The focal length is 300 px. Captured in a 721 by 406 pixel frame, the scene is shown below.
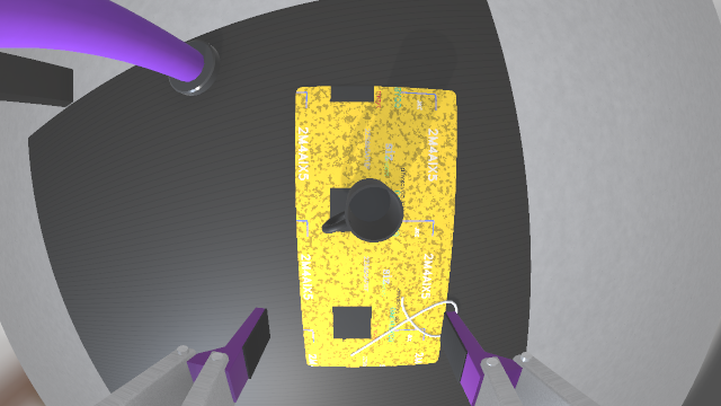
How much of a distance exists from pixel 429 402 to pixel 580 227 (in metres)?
1.315

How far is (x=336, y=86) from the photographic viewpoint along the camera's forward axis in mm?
403

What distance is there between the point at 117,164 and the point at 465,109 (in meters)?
0.608

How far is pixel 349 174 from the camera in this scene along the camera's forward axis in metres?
0.422

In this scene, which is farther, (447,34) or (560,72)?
(560,72)

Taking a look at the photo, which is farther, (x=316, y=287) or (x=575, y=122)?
(x=575, y=122)

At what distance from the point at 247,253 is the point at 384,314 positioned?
24.1 cm

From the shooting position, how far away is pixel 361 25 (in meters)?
0.391

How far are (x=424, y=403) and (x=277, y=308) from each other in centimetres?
35.4

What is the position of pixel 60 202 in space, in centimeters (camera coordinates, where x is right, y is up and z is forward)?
(-67.1, 0.1, 41.6)

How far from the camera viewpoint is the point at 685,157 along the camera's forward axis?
1.221 metres

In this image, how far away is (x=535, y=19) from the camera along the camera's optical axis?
3.616 ft

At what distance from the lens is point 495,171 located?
1.404ft

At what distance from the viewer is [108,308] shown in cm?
45.4

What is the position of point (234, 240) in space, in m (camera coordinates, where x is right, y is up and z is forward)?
(-0.198, -0.060, 0.435)

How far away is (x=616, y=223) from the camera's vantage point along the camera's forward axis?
1.271 m

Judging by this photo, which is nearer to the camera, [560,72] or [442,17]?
[442,17]

